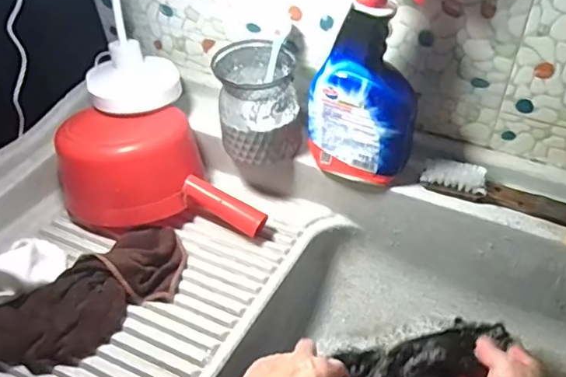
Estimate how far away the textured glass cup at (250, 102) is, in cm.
66.9
